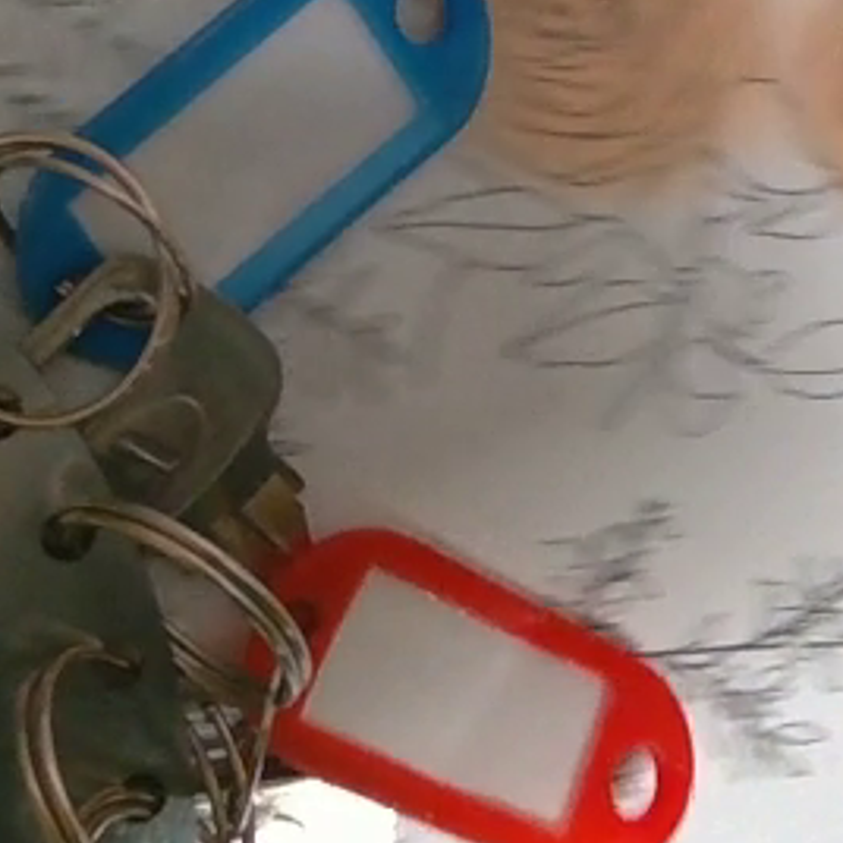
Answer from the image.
1. When the red tag near column 467, row 706 is spotted after the blue-tagged key near column 334, row 77 during a straight side-to-side glance across the photo, toward which side, right or left, is the glance moving?
A. left B. right
B
2. To swap the places of the red tag near column 467, row 706 and the blue-tagged key near column 334, row 77, which way in the image must the blue-tagged key near column 334, row 77 move, left or right?
A. right B. left
A
